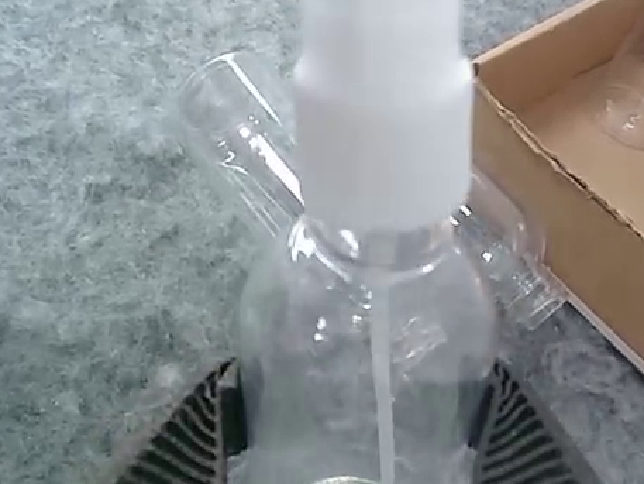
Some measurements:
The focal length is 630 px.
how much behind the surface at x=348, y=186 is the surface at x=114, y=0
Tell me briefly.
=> By about 199 mm.
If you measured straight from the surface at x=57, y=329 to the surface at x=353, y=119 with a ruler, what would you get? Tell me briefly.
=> roughly 161 mm
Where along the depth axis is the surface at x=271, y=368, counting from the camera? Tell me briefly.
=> About 111 mm.
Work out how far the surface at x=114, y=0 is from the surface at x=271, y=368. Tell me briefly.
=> About 221 mm apart.
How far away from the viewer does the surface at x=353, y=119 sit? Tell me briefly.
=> About 73 mm.
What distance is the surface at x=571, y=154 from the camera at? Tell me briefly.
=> It's 274 mm away.
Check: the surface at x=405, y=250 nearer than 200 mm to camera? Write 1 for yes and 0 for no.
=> 1
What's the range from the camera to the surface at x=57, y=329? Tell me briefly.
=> The surface at x=57, y=329 sits about 204 mm away.
